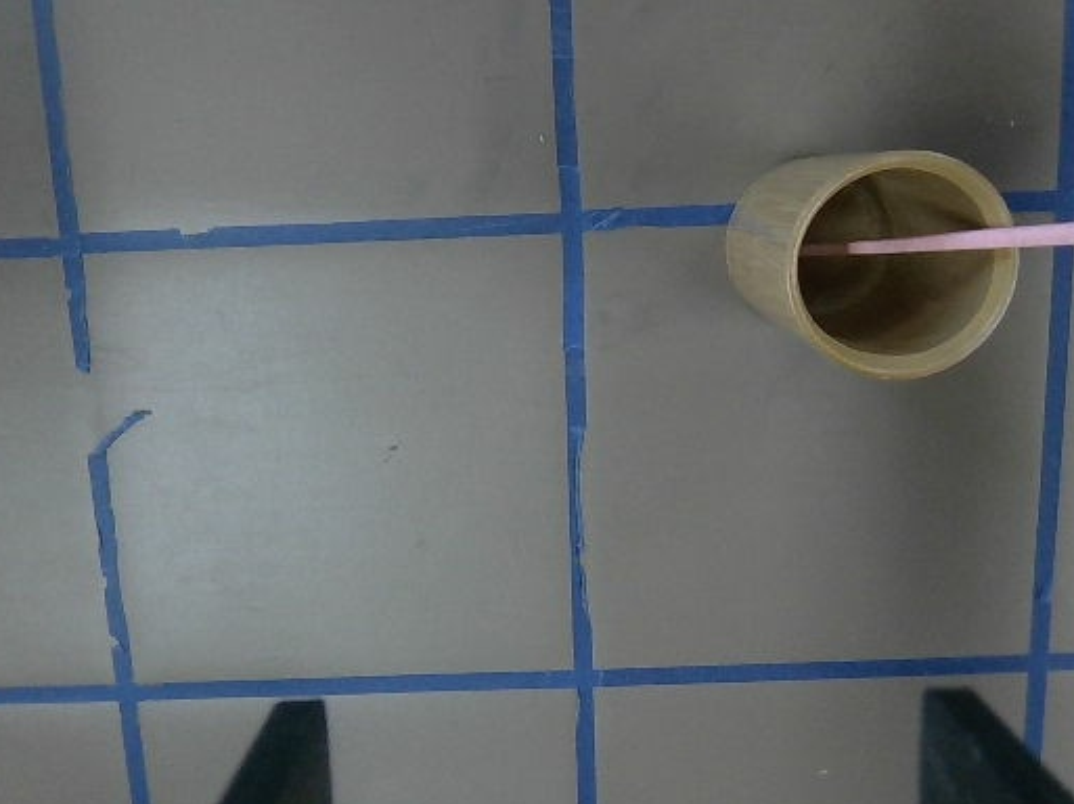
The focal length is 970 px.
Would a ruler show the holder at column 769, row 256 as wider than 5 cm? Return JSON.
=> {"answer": true}
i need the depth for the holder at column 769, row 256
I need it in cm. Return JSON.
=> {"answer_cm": 38}
